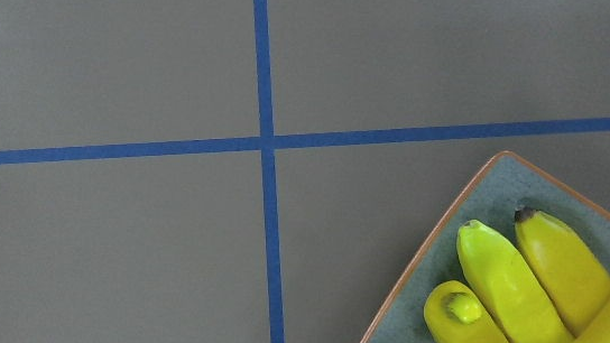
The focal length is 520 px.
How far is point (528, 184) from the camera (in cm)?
33.0
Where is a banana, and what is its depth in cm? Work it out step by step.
Location: (574, 279)
Opposite edges: (531, 208), (596, 313)
Size in pixels = √((596 − 531)² + (313 − 208)²) = 123 px
True size ≈ 7.6 cm
Distance from the camera = focal length × true size / size in pixels = 520 × 7.6 / 123 = 32.1 cm
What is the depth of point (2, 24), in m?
0.40
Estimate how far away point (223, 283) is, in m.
0.39
